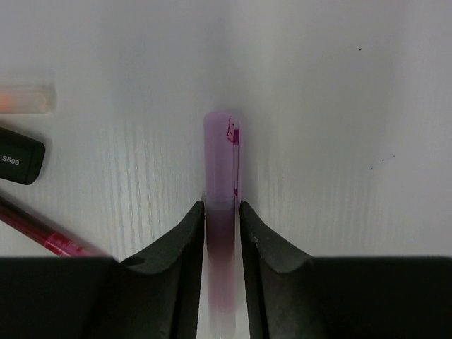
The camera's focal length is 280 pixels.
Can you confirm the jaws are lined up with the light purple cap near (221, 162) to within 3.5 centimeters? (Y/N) Y.
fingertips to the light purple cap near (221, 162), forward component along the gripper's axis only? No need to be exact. The light purple cap near (221, 162) is 1 centimeter ahead.
